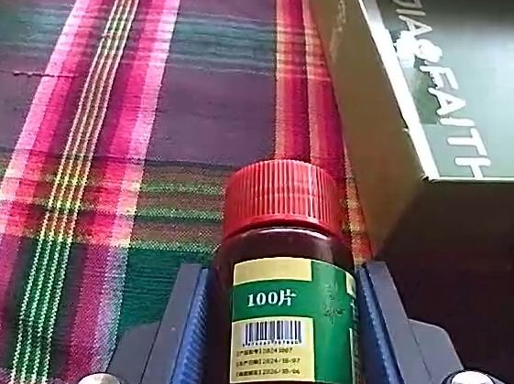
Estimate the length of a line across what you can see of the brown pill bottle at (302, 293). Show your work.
Physical size ≈ 2.9 cm
Endpoints: (209, 299), (354, 290)
Size in the image = √((354 − 209)² + (299 − 290)²) = 145 px
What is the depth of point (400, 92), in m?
0.134
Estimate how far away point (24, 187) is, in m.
0.144
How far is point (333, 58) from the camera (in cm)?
18.2
